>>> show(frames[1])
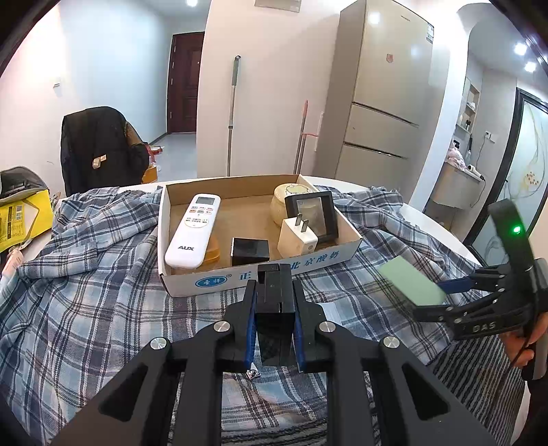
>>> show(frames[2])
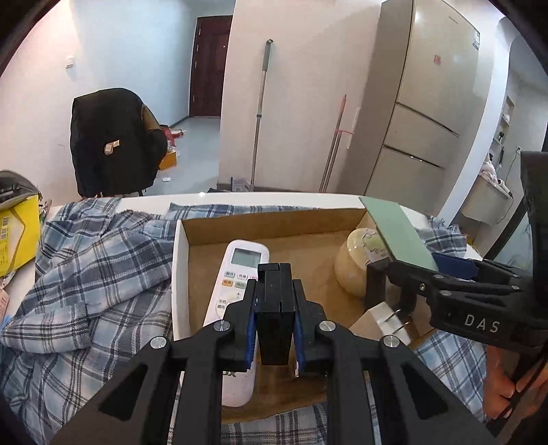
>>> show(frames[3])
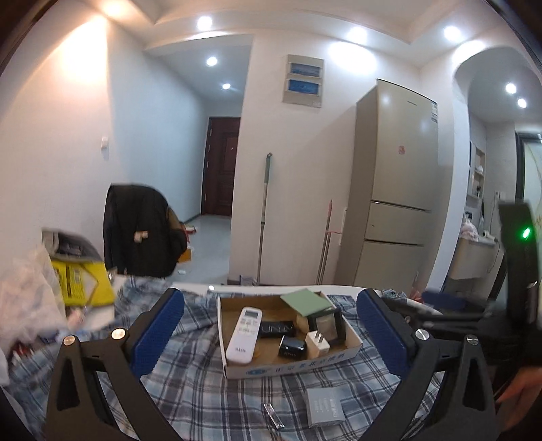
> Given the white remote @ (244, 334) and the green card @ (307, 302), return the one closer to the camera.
The white remote.
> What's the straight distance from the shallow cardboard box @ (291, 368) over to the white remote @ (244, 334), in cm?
9.7 cm.
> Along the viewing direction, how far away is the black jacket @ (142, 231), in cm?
122.5 cm.
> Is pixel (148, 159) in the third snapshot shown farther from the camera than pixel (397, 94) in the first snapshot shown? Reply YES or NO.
YES.
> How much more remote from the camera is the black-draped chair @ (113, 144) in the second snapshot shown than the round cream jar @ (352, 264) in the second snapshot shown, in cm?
64.3 cm.
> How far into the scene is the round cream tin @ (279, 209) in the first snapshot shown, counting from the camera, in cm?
29.6 cm.
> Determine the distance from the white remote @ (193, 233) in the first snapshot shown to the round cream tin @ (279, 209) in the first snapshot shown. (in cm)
12.7 cm.
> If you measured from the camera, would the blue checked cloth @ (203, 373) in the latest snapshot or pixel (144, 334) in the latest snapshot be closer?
Pixel (144, 334) in the latest snapshot.
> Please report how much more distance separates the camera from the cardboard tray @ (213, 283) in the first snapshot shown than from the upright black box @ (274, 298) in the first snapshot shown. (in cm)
10.4 cm.
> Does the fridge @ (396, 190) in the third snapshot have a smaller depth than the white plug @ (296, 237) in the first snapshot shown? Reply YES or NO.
NO.
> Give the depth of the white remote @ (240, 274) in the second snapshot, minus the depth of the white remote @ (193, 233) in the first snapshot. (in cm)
-5.1 cm.
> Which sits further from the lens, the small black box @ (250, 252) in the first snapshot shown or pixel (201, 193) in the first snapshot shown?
Pixel (201, 193) in the first snapshot shown.
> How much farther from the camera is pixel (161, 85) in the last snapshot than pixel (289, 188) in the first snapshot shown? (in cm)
161.7 cm.
